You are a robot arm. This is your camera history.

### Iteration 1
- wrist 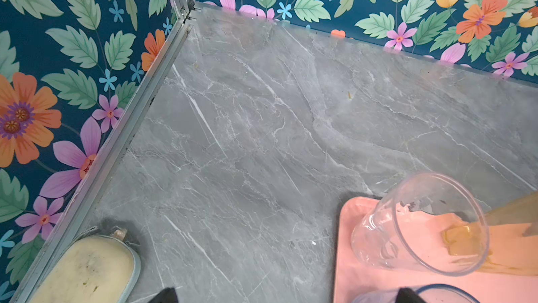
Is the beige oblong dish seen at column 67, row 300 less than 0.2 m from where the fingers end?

no


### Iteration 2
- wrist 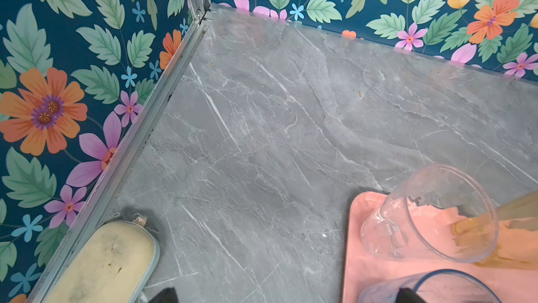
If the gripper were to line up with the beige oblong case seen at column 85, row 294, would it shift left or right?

left


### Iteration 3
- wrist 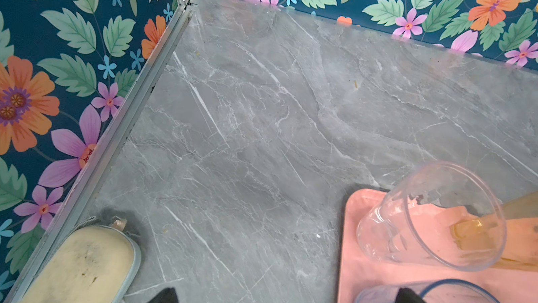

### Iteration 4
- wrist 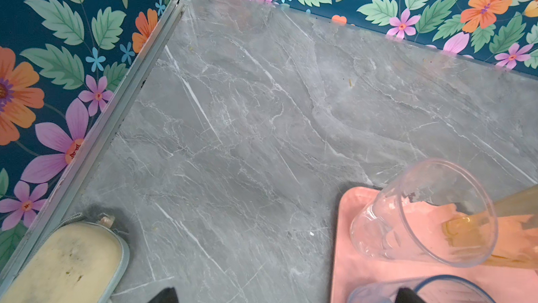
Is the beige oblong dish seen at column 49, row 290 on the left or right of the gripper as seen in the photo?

left


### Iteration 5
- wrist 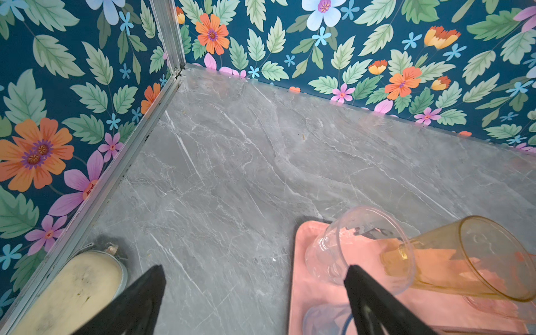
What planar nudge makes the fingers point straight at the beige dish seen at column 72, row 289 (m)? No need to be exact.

left by 0.22 m, down by 0.13 m

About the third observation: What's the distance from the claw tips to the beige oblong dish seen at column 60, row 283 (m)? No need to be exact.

0.26 m


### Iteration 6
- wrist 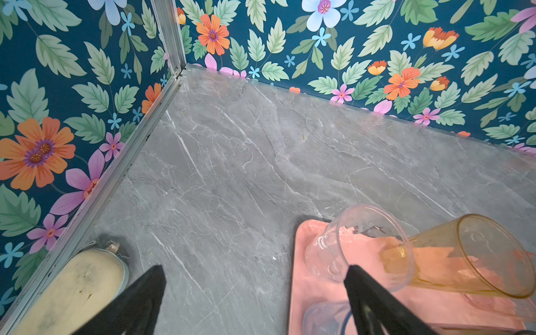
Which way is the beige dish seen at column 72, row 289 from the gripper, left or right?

left

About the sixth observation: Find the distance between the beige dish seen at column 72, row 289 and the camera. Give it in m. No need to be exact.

0.22 m

